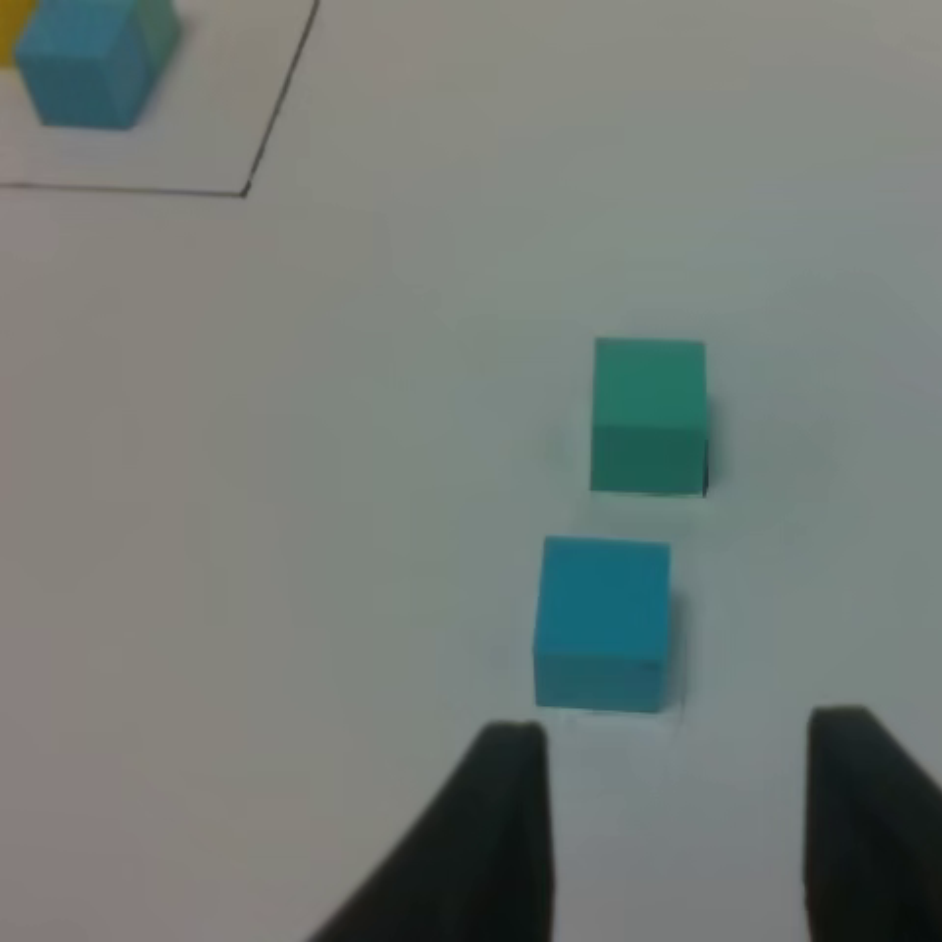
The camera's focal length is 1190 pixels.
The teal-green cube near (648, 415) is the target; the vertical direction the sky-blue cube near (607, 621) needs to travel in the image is up.
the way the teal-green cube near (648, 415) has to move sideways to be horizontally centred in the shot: left.
